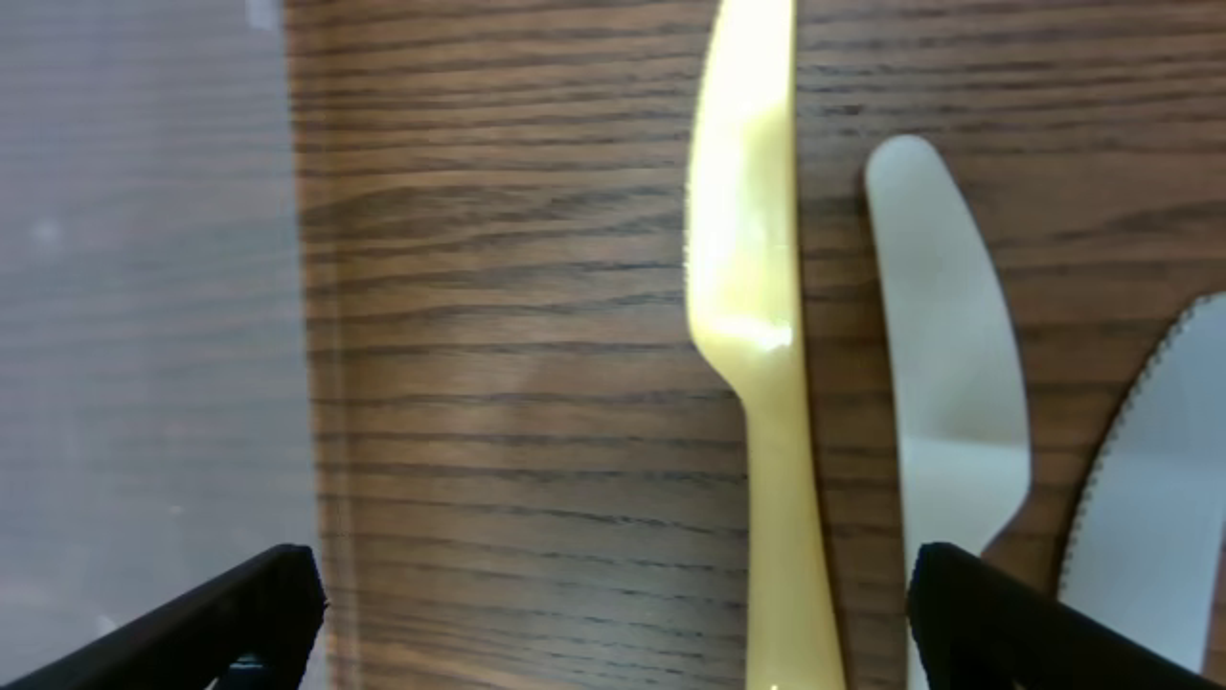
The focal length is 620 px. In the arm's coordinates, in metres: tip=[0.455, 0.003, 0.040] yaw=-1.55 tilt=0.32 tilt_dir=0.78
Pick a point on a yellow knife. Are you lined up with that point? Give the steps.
Yellow knife: at (742, 252)
Where the gripper would land: (652, 462)
Gap right in the picture ≈ 0.017 m
Gap up in the picture ≈ 0.047 m
Picture right, in the arm's axes = (cos(yaw), sin(yaw)) = (cos(-1.55), sin(-1.55)) = (0.021, -1.000)
Picture up, in the arm's axes = (-sin(yaw), cos(yaw)) = (1.000, 0.021)
Move = gap right × picture right + gap up × picture up = 0.017 × (0.021, -1.000) + 0.047 × (1.000, 0.021) = (0.047, -0.016) m
New position = tip + move = (0.455, 0.003) + (0.047, -0.016) = (0.502, -0.013) m
Length of the move = √(0.047² + (-0.016)²) = 0.050 m
Lined up (within 0.02 m)? 0.050 ≥ 0.02, so no
